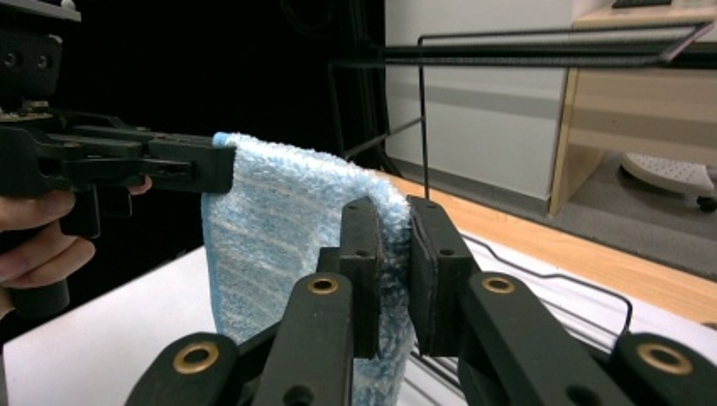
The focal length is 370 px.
<question>what is distance of the spot at pixel (205, 323) to the camera
1. 4in
2. 16in
3. 9in</question>
<answer>2</answer>
<question>camera to the spot at pixel (614, 320) longer than camera to the spot at pixel (592, 230)?
1. Yes
2. No</question>
<answer>2</answer>
<question>How far is the spot at pixel (541, 215) away from the spot at pixel (279, 296)?
1. 102in
2. 60in</question>
<answer>2</answer>
<question>Say the depth of the spot at pixel (541, 215).
1. 58in
2. 41in</question>
<answer>1</answer>
<question>nearer the camera? the spot at pixel (685, 246) or the spot at pixel (279, 296)
1. the spot at pixel (685, 246)
2. the spot at pixel (279, 296)</question>
<answer>2</answer>
<question>What's the z-distance of the spot at pixel (288, 186) from the camera?
1. 6in
2. 3in</question>
<answer>1</answer>
